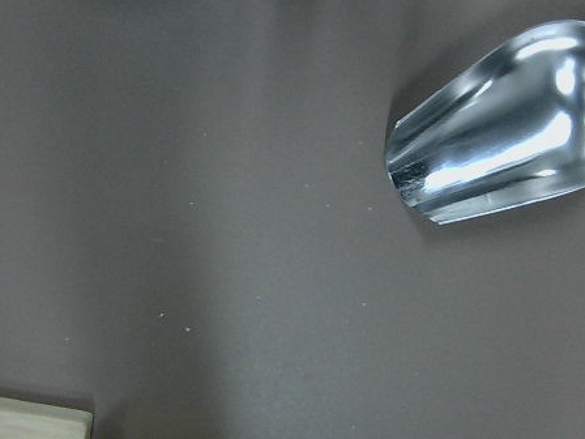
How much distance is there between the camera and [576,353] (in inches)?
15.97

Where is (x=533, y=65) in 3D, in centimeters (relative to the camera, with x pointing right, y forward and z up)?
(14.2, 35.9, 9.0)

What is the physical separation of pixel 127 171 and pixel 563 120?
27.0 cm

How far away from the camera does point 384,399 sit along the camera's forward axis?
0.41 metres

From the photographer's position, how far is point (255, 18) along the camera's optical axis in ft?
1.24

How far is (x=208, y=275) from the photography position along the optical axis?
15.48 inches

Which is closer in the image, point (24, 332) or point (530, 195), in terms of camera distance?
point (530, 195)

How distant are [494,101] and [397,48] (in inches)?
2.68

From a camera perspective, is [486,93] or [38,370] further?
[38,370]

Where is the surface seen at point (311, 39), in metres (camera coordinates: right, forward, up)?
(0.012, 0.381, 0.111)

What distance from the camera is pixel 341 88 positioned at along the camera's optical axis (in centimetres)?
38.4

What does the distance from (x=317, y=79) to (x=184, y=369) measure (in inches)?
8.18

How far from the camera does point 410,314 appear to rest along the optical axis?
40.0 centimetres

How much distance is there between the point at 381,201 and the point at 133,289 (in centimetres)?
17.1

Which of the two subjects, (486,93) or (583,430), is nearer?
(486,93)

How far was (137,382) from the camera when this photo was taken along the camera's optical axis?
39.9cm

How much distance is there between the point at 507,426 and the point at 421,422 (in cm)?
6.0

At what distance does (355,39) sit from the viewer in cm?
38.2

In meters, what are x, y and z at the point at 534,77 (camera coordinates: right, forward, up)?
(0.144, 0.362, 0.084)

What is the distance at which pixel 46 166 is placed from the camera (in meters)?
0.38
